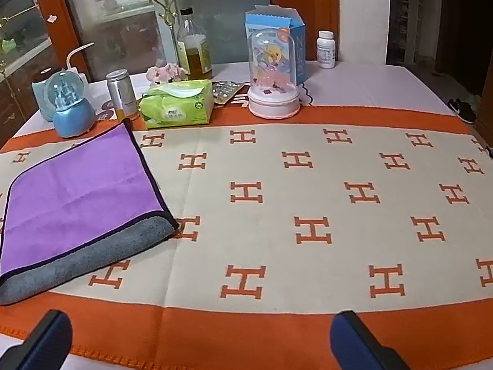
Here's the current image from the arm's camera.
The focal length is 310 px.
(1) Report the longest visible dimension of the green tissue pack at (175,103). Round it. Don't use digits.
Solution: Fifteen centimetres
(2) Measure the straight-line distance from the green tissue pack at (175,103) to the metal can at (118,80). Round it. Don't use digits.
Solution: Fifteen centimetres
(3) How far into the scene is the bottle at (326,47), counting from the camera? Round it. Don't use digits.
Solution: Seventy centimetres
